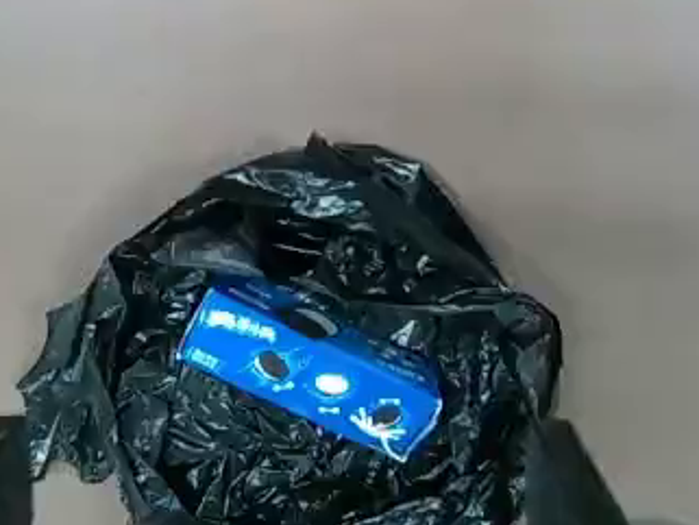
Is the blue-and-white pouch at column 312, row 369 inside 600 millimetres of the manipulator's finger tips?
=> Yes.
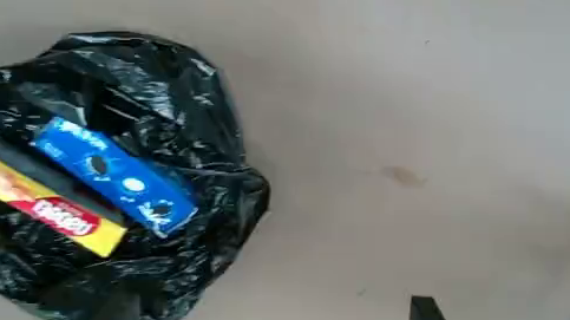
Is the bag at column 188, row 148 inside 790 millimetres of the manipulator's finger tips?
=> Yes.
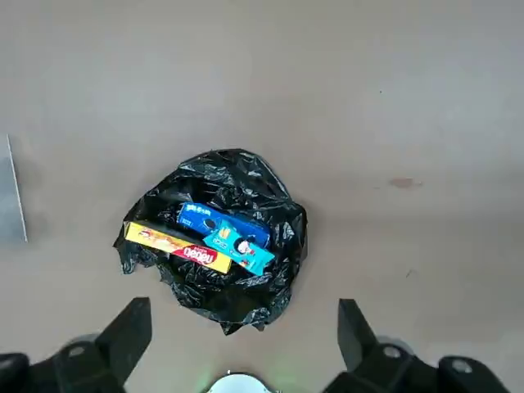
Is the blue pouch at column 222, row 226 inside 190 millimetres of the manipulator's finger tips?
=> No.
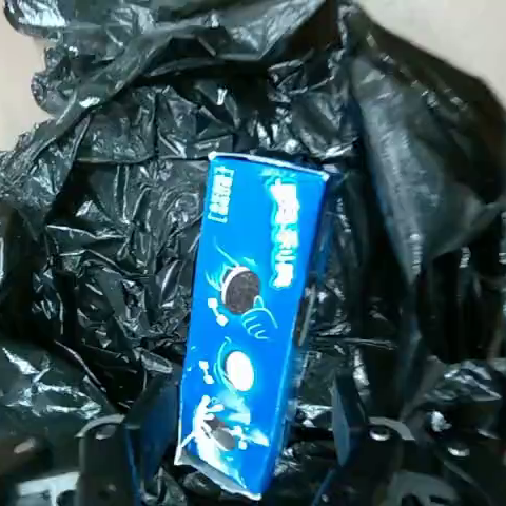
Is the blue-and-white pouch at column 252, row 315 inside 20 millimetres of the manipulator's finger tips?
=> No.
